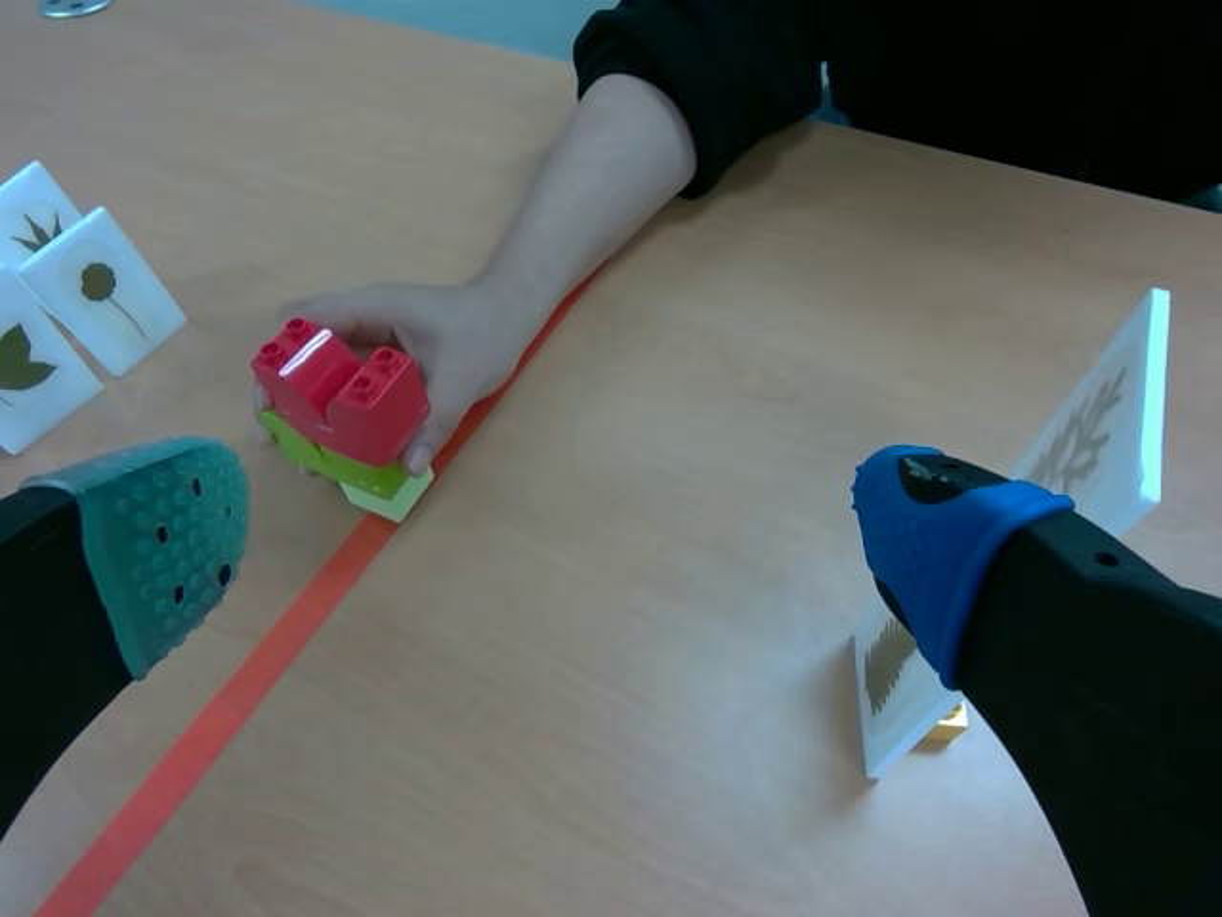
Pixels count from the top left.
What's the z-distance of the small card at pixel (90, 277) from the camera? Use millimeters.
It's roughly 410 mm from the lens.
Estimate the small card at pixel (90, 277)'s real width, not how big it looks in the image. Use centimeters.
I'd say 5.5 cm.
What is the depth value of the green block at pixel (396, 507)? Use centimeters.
The camera is 37.6 cm from the green block at pixel (396, 507).
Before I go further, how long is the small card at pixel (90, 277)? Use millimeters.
That's around 83 mm.
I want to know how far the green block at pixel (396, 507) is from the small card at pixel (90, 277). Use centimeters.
The distance is about 22.3 cm.
